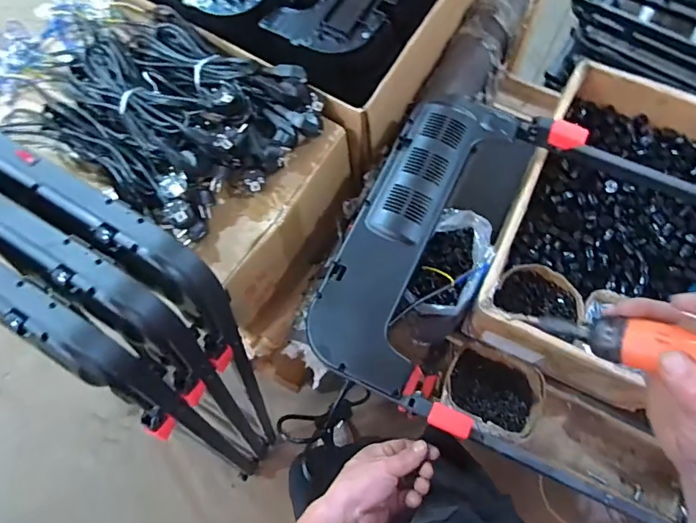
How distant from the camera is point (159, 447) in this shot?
144.0 cm

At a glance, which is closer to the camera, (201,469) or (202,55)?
(202,55)

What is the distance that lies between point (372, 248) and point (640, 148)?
58.5 centimetres

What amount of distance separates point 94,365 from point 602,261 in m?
0.828

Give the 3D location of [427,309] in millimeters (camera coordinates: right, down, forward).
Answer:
(124, 75, 741)

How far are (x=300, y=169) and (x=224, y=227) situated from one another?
14.4 centimetres

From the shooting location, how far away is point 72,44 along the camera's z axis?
840 millimetres

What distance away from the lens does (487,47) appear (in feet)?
2.874

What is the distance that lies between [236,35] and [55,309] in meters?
0.486

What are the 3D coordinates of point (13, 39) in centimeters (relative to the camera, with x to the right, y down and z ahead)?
(-54.1, -36.0, 81.5)

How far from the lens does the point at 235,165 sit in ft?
2.485

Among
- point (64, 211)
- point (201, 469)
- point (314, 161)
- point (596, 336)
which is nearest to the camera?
point (596, 336)

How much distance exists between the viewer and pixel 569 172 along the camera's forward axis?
2.957 feet

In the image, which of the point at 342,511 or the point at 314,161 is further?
the point at 314,161

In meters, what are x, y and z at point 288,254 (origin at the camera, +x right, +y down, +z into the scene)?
(-0.096, -0.011, 0.797)

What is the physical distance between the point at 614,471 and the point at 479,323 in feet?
1.200

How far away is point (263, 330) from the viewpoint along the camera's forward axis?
3.044ft

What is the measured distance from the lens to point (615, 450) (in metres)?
0.837

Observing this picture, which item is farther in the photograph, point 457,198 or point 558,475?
point 457,198

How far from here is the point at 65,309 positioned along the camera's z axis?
1.840ft

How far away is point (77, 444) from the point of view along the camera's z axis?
5.116 feet

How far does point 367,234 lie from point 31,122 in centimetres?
55.1

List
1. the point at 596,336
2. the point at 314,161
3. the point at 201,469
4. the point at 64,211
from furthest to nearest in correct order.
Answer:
1. the point at 201,469
2. the point at 314,161
3. the point at 64,211
4. the point at 596,336
